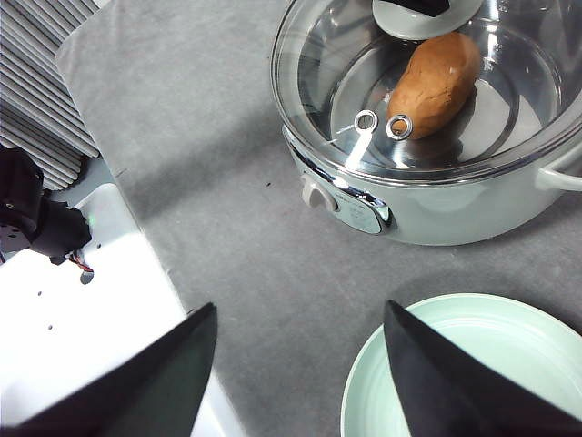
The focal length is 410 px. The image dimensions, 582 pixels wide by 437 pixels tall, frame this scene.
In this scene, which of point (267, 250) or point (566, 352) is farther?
point (267, 250)

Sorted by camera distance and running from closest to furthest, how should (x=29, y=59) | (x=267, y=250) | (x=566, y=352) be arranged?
(x=566, y=352) → (x=267, y=250) → (x=29, y=59)

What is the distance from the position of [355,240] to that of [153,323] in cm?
23.0

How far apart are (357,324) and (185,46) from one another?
45.3cm

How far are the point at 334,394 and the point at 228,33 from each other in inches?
18.58

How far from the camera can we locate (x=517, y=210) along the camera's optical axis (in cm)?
29.4

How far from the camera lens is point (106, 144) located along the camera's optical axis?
56.2cm

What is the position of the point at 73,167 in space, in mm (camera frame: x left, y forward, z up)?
(904, 1657, 198)

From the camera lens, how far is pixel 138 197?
51.0cm

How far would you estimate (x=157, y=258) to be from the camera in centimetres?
46.6

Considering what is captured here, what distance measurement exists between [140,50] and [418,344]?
644mm

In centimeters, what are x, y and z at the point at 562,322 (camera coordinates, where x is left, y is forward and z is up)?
(-19.0, 29.8, -7.6)

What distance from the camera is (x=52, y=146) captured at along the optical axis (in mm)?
1552

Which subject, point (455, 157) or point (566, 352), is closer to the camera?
point (566, 352)

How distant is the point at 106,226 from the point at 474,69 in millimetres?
435

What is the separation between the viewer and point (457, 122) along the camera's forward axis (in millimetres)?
372

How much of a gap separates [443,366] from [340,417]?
294mm

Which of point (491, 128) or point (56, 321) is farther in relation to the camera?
point (56, 321)

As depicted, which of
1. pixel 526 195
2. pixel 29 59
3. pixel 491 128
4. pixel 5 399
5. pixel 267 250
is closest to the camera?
pixel 526 195

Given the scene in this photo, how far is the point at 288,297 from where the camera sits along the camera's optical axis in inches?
15.73

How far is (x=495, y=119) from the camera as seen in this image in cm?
36.2

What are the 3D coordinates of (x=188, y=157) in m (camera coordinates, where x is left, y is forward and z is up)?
(0.135, 0.506, 0.073)

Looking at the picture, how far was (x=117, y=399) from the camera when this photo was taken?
0.07 metres
